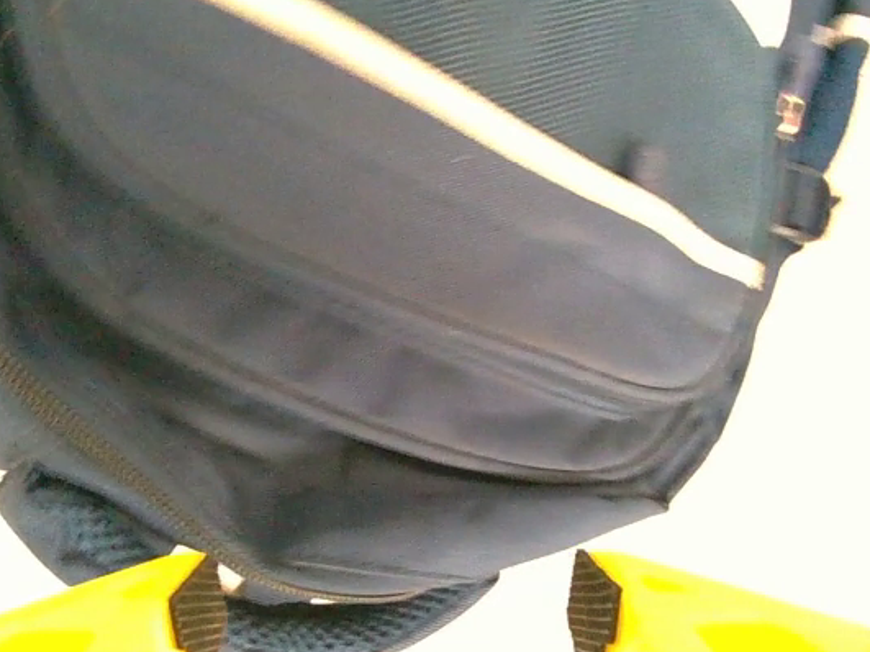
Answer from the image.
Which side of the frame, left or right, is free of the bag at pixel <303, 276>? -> right
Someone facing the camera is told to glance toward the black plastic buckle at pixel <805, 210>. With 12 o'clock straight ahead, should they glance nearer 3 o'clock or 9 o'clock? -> 9 o'clock
